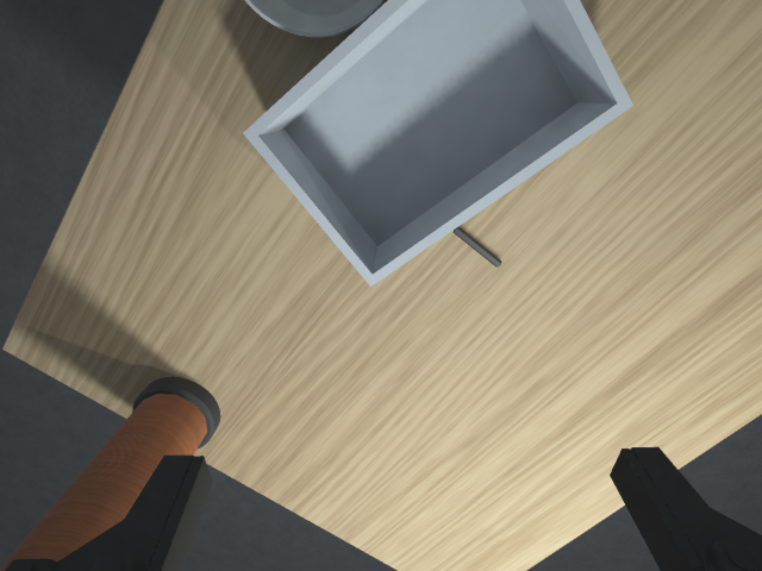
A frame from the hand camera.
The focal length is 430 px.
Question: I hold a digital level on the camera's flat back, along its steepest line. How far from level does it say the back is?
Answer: 24 degrees.

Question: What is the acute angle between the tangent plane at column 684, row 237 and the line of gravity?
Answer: 90 degrees.

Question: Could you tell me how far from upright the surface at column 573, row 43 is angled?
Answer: 0 degrees.

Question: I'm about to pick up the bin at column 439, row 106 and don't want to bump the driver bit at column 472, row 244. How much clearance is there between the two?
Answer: 2.0 cm.

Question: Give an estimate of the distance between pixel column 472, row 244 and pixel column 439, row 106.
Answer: 11.9 cm.

